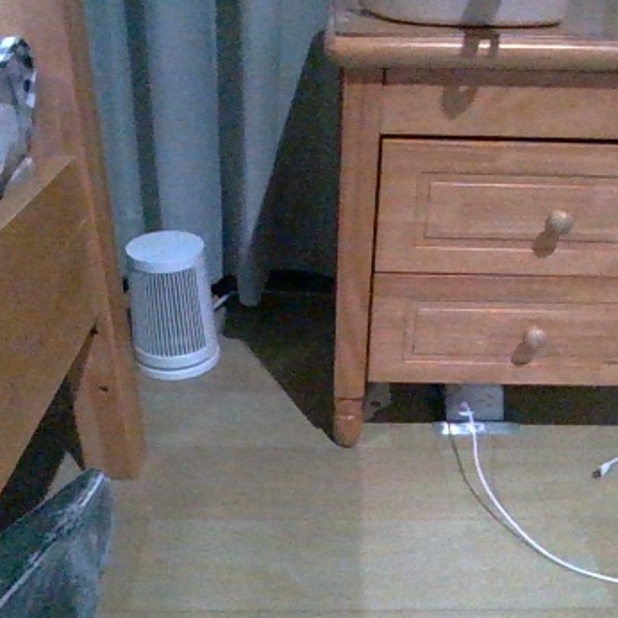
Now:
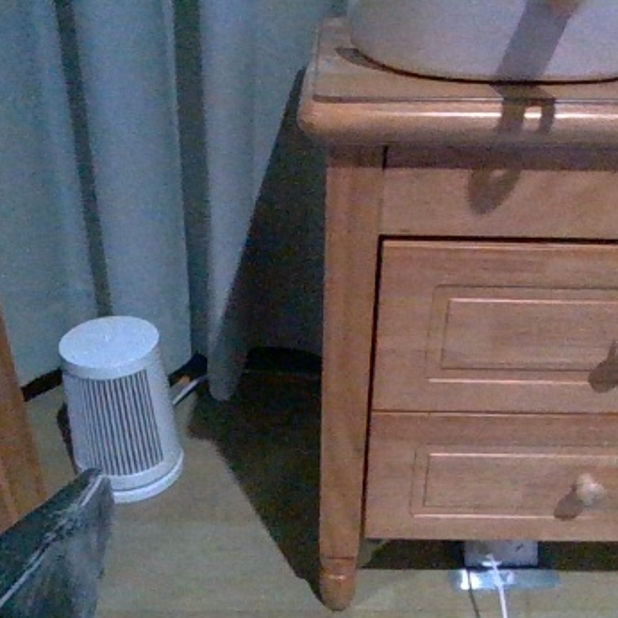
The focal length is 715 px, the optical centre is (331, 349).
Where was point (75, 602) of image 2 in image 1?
on the gripper
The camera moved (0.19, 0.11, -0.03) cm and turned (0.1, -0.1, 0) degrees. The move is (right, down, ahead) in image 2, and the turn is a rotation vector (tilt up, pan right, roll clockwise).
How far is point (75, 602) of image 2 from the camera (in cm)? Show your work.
Match in image 1: it moves with the camera, so can't triangulate
Depth by eye ≈ 9.0 cm
